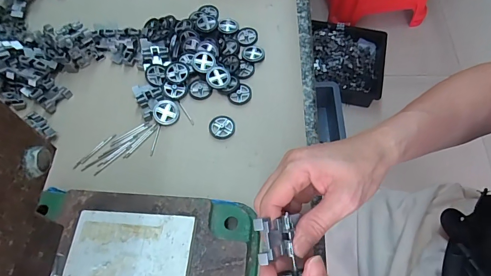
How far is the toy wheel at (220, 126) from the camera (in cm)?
37.6
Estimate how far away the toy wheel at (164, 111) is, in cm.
37.9
